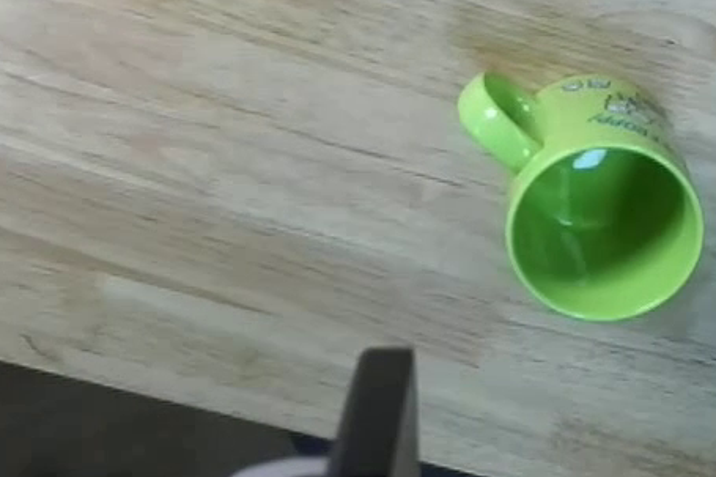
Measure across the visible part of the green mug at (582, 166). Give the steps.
True span: about 11.5 cm
Endpoints: (553, 84), (634, 314)
Span in pixels = sqrt((634 - 553)^2 + (314 - 84)^2) = 244 px
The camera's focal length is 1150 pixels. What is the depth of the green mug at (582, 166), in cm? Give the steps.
Depth = focal length * true span / span in pixels = 1150 * 11.5 / 244 = 54.2 cm
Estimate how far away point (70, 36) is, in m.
0.549
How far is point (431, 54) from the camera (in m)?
0.556
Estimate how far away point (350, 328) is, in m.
0.625
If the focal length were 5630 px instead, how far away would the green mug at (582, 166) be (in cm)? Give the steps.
Depth = focal length * true span / span in pixels = 5630 * 11.5 / 244 = 265.3 cm
